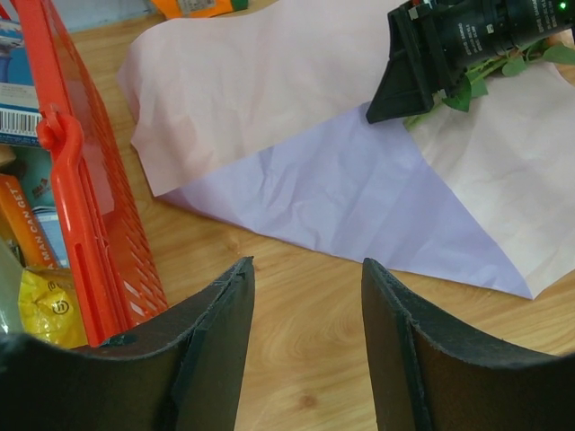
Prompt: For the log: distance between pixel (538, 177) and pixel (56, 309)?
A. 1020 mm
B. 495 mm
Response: B. 495 mm

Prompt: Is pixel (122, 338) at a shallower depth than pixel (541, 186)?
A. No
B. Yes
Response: B. Yes

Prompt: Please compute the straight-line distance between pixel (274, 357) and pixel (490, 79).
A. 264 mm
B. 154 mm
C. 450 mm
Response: C. 450 mm

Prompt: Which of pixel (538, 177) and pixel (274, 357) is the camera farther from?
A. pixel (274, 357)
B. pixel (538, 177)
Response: B. pixel (538, 177)

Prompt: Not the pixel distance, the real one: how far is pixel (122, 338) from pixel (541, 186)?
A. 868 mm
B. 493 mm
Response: B. 493 mm

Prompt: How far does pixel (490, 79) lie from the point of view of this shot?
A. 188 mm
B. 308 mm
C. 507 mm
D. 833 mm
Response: C. 507 mm

